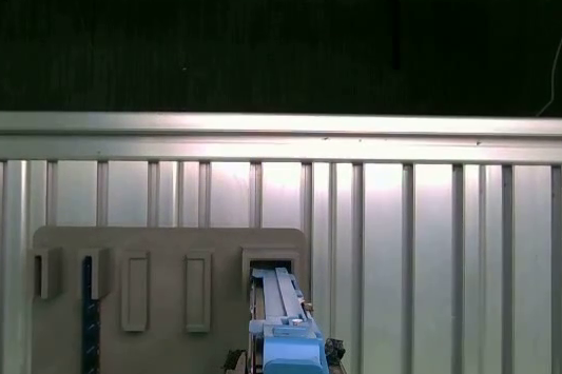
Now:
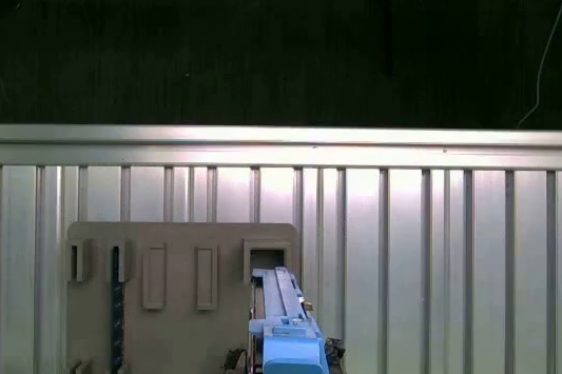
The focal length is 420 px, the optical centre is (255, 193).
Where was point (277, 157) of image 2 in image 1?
[282, 150]
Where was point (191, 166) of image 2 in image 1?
[180, 161]
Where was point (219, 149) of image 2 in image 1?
[213, 140]
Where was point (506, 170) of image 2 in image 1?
[552, 165]
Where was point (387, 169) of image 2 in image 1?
[411, 163]
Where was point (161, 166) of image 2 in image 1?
[145, 161]
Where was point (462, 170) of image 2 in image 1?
[500, 165]
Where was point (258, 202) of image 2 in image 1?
[260, 204]
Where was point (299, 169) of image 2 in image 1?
[308, 164]
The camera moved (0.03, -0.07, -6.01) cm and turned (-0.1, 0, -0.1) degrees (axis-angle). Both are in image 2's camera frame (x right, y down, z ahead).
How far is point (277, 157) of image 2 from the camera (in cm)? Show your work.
In image 1: (282, 150)
Lens distortion: small
With the camera's turn undone = (282, 150) rotated by (0.1, 0, 0.1) degrees = (282, 149)
Disparity in y = 149 − 157 = -8 px, too small to triangulate
Depth by eye ≈ 38.6 cm
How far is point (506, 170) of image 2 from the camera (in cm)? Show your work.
In image 1: (552, 165)
Lens distortion: small
With the camera's turn undone = (552, 165) rotated by (0.1, 0, 0.1) degrees = (552, 165)
Disparity in x = 552 − 506 = 46 px
Pixels from centre = 552 − 255 = 297 px
Depth = (focal length × move right − pixels from centre × move ahead) / disparity = (420 × 0.03 − 297 × (-6.01)) / 46 = (12.6 − (-1784.97)) / 46 = 1797.57 / 46 = 39.1 cm
